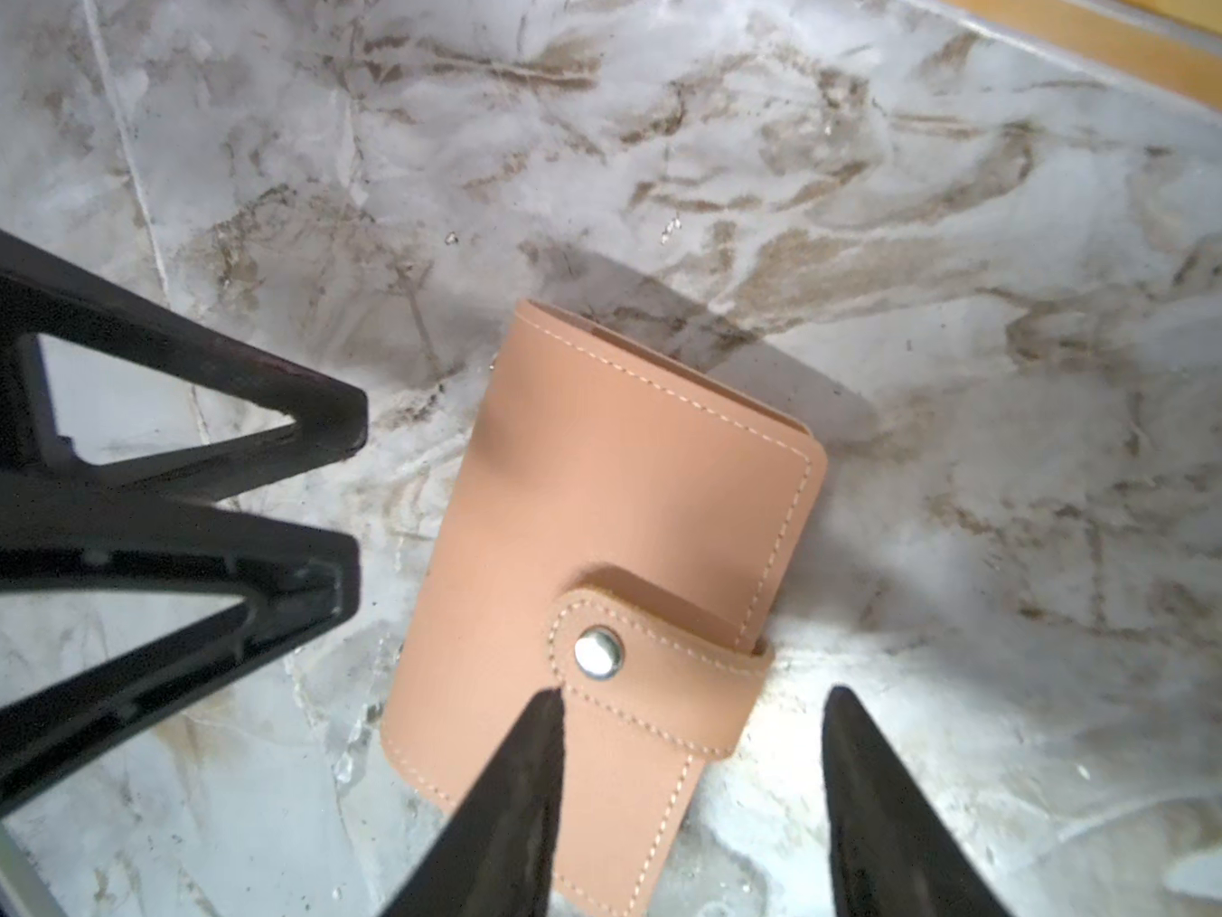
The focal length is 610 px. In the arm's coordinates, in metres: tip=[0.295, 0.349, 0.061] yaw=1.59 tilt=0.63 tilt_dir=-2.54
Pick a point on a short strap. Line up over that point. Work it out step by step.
Short strap: pixel (665, 685)
Spot straight below the gripper: (739, 674)
Gap right in the picture ≈ -0.014 m
Gap up in the picture ≈ -0.003 m
Picture right, in the arm's axes = (cos(yaw), sin(yaw)) = (cos(1.59), sin(1.59)) = (-0.019, 1.000)
Picture up, in the arm's axes = (-sin(yaw), cos(yaw)) = (-1.000, -0.019)
Move = gap right × picture right + gap up × picture up = -0.014 × (-0.019, 1.000) + (-0.003) × (-1.000, -0.019) = (0.003, -0.014) m
Goal = tip + move = (0.295, 0.349) + (0.003, -0.014) = (0.298, 0.335) m
Length of the move = √(0.003² + (-0.014)²) = 0.014 m
Lined up before the move (within 0.02 m)? 0.014 < 0.02, so yes
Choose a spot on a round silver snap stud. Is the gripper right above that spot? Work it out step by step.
Round silver snap stud: pixel (599, 651)
Spot straight below the gripper: (739, 674)
Gap right in the picture ≈ -0.026 m
Gap up in the picture ≈ 0.002 m
Picture right, in the arm's axes = (cos(yaw), sin(yaw)) = (cos(1.59), sin(1.59)) = (-0.019, 1.000)
Picture up, in the arm's axes = (-sin(yaw), cos(yaw)) = (-1.000, -0.019)
Move = gap right × picture right + gap up × picture up = -0.026 × (-0.019, 1.000) + 0.002 × (-1.000, -0.019) = (-0.002, -0.026) m
Goal = tip + move = (0.295, 0.349) + (-0.002, -0.026) = (0.293, 0.323) m
Length of the move = √((-0.002)² + (-0.026)²) = 0.026 m
Lined up (within 0.02 m)? 0.026 ≥ 0.02, so no
